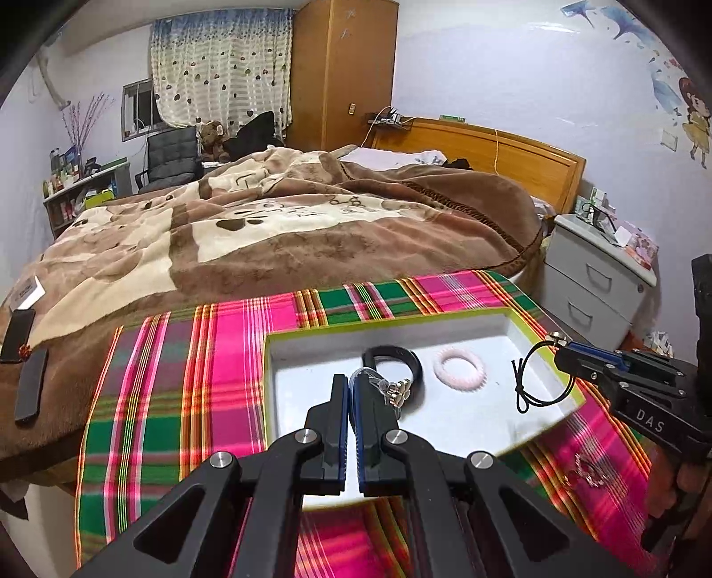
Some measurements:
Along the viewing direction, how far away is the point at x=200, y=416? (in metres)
about 0.194 m
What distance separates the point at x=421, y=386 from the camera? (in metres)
about 0.239 m
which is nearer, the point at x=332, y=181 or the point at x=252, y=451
the point at x=252, y=451
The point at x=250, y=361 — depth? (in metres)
about 0.250 m
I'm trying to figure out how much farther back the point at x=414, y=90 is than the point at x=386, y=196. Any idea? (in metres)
about 0.456 m
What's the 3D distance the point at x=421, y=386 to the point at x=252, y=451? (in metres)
about 0.155 m
